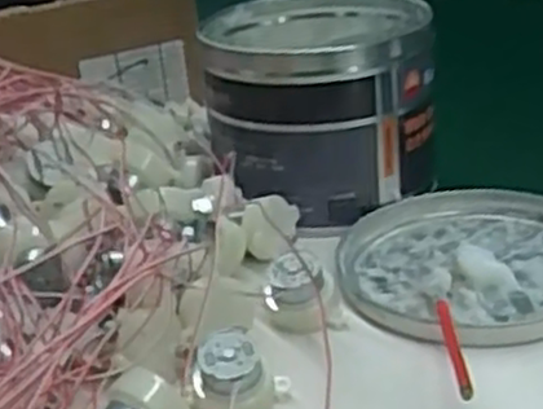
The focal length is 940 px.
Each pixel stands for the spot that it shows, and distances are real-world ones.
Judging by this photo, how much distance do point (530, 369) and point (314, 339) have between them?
93mm

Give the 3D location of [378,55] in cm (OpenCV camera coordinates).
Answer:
(5.3, -7.4, 46.5)

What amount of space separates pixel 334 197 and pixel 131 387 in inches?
7.48

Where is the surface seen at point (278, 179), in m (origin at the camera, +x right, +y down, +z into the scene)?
(0.004, -0.013, 0.492)

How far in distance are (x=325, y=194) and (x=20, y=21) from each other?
0.812ft

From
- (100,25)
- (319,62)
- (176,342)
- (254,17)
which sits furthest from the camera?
(100,25)

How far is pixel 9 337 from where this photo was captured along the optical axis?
1.192 feet

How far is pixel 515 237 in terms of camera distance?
48.0 cm

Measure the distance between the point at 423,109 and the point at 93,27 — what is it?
0.826 feet

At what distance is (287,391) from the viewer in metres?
0.376

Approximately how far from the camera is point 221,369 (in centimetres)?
35.6

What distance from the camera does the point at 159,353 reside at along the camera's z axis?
0.385 metres

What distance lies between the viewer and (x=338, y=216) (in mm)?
500

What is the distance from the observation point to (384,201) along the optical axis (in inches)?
19.54

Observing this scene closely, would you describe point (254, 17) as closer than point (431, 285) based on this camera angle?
No

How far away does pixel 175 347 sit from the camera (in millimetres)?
392

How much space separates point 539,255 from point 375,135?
0.101 metres

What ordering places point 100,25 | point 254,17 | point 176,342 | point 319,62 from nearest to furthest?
point 176,342
point 319,62
point 254,17
point 100,25

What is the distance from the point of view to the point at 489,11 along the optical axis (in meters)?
1.048

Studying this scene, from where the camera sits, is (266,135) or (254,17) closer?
(266,135)

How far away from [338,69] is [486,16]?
63.9 cm

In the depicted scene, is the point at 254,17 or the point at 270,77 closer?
the point at 270,77

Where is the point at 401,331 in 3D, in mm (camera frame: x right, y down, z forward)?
(57, 55, 409)
